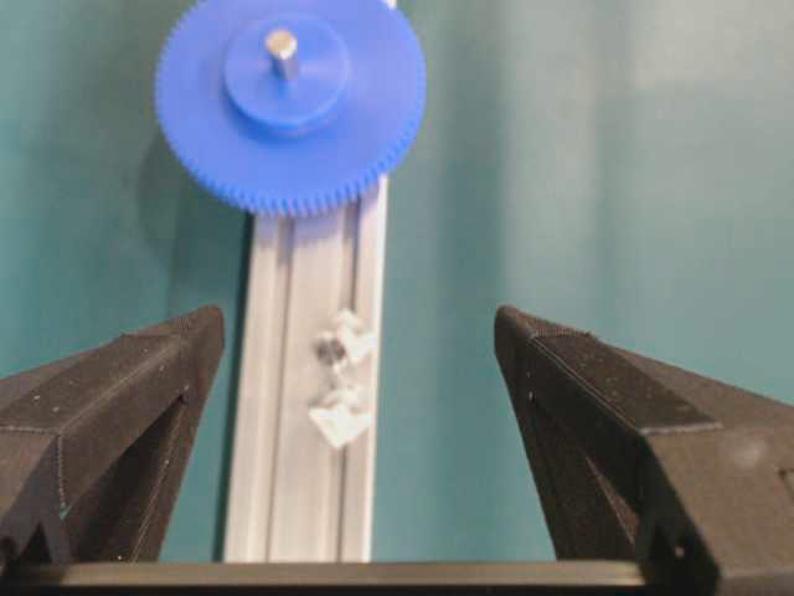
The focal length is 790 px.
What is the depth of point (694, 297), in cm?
37.3
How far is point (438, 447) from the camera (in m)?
0.357
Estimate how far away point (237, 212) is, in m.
0.391
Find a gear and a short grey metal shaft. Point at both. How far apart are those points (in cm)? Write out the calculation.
Gear: at (293, 142), depth ≈ 34.5 cm
Short grey metal shaft: at (282, 44), depth ≈ 32.6 cm
Offset in the image plane ≈ 3.7 cm
Depth offset = 34.5 − 32.6 = 1.9 cm
Total distance = √(offset in the image plane² + depth offset²) = √(3.7² + 1.9²) = 4.2 cm
